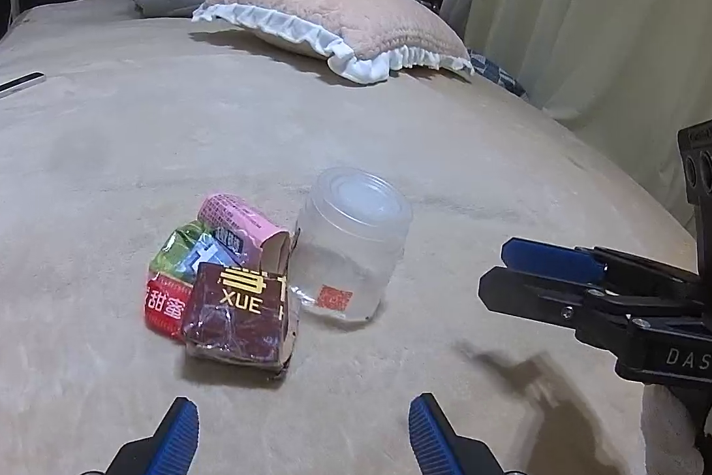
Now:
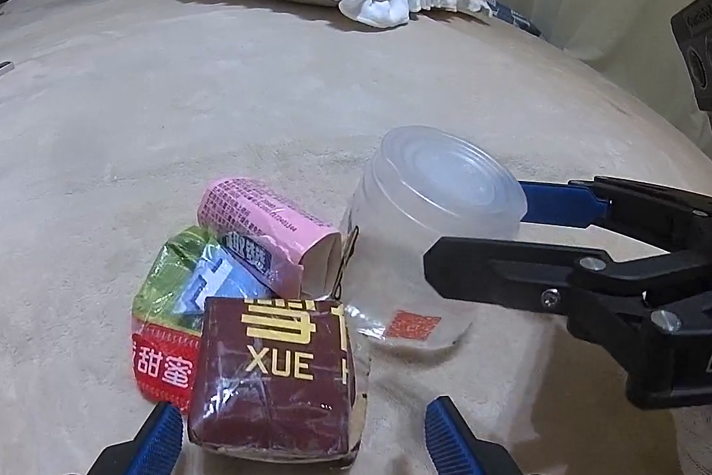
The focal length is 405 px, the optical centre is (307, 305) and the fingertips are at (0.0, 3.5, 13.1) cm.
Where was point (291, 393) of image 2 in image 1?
[246, 319]
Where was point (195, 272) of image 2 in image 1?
[193, 249]
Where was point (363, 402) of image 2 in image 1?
[292, 338]
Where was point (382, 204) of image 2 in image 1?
[316, 216]
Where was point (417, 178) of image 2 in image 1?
[338, 200]
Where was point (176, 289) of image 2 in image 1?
[179, 258]
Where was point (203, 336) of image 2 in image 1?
[195, 283]
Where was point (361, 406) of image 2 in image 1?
[291, 339]
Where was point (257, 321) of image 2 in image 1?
[230, 277]
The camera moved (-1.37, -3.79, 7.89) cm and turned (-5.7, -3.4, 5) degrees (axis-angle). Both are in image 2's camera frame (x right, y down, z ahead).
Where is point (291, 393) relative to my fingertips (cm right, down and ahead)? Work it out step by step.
Same point in image 1: (246, 319)
Lens distortion: small
With the camera's turn undone = (246, 319) rotated by (5.7, 3.4, -5) degrees = (270, 283)
Parallax in y = 283 - 393 = -110 px
Pixels from centre = 283 - 305 = -22 px
Depth = (focal length × move down - pixels from centre × move ahead) / parallax = (405 × (-3.79) - (-22) × 7.89) / (-110) = (-1534.95 - (-173.58)) / (-110) = -1361.37 / (-110) = 12.4 cm
Right of the camera = (x - centre x) × depth / focal length = (291 - 307) × 12.4 / 405 = -0.5 cm
Down from the camera = (y - centre y) × depth / focal length = (393 - 305) × 12.4 / 405 = 2.7 cm
Offset = (right, down, depth) - fingertips = (-0.5, 2.7, 12.4) - (0.0, 3.5, 13.1) = (-0.5, -0.8, -0.7) cm
Between the fingers? yes
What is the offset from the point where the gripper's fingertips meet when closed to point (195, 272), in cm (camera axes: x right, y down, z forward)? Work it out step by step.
Same point in image 1: (193, 249)
Lens distortion: small
With the camera's turn undone = (193, 249) rotated by (5.7, 3.4, -5) degrees = (211, 218)
Parallax in y = 218 - 272 = -54 px
Pixels from centre = 218 - 305 = -87 px
Depth = (focal length × move down - pixels from centre × move ahead) / parallax = (405 × (-3.79) - (-87) × 7.89) / (-54) = (-1534.95 - (-686.43)) / (-54) = -848.52 / (-54) = 15.7 cm
Right of the camera = (x - centre x) × depth / focal length = (195 - 307) × 15.7 / 405 = -4.3 cm
Down from the camera = (y - centre y) × depth / focal length = (272 - 305) × 15.7 / 405 = -1.3 cm
Offset = (right, down, depth) - fingertips = (-4.3, -1.3, 15.7) - (0.0, 3.5, 13.1) = (-4.3, -4.8, 2.6) cm
Between the fingers? no
